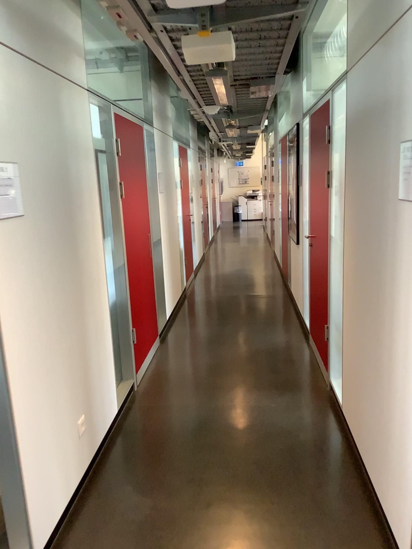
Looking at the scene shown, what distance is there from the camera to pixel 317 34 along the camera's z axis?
14.4ft

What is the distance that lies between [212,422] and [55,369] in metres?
1.31

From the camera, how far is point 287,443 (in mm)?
2770

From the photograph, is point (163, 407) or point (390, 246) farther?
point (163, 407)

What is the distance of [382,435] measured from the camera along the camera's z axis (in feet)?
6.59

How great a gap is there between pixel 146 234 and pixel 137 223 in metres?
0.27

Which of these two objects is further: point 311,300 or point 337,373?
point 311,300

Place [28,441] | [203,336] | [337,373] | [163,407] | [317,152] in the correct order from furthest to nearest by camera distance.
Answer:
1. [203,336]
2. [317,152]
3. [163,407]
4. [337,373]
5. [28,441]

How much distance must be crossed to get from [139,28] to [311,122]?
75.8 inches

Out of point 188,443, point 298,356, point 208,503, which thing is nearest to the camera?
point 208,503

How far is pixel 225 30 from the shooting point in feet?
6.98

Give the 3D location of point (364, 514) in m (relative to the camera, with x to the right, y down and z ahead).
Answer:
(0.76, 1.17, 2.16)

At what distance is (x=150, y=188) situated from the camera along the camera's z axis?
4.41m

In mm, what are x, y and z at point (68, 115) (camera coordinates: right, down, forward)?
(-716, -802, 2393)

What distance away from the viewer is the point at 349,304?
2547mm

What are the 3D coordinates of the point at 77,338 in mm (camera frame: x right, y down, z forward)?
(-685, 377, 2443)

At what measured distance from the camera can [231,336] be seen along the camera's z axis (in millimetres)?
4699

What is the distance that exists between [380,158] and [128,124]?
2.35 meters

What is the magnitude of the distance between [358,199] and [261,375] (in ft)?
6.40

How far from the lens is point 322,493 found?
7.63 ft

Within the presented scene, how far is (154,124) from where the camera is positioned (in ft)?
15.3

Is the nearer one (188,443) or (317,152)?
(188,443)

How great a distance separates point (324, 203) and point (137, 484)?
2.51 m
